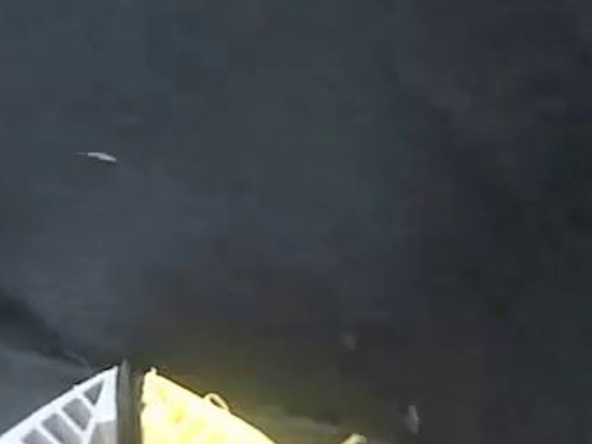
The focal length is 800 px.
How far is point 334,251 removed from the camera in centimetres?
12.3

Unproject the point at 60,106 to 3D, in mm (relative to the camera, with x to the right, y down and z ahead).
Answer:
(-34, -17, 113)

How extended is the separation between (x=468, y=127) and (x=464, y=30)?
0.014m

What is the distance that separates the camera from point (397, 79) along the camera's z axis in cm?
12.1

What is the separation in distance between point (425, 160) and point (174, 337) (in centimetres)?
4.6

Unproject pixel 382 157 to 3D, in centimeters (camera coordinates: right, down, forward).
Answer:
(1.3, -1.0, 12.2)

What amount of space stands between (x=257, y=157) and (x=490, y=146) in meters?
0.035

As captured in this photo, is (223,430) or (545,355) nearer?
(223,430)

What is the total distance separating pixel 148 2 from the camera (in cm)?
11.3

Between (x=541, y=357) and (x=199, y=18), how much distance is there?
75 mm

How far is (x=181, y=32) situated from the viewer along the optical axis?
115mm

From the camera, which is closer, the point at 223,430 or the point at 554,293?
the point at 223,430

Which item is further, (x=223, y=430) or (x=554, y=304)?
(x=554, y=304)

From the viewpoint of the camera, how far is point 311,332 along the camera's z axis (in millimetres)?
124

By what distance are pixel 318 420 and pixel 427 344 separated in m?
0.021

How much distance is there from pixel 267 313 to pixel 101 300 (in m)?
0.026

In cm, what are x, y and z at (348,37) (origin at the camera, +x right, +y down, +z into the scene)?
(0.7, -2.6, 11.9)

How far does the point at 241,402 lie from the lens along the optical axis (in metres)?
0.124

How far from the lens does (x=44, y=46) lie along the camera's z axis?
11.1cm

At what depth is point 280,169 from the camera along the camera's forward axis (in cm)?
12.0

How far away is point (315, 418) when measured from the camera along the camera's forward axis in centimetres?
12.6
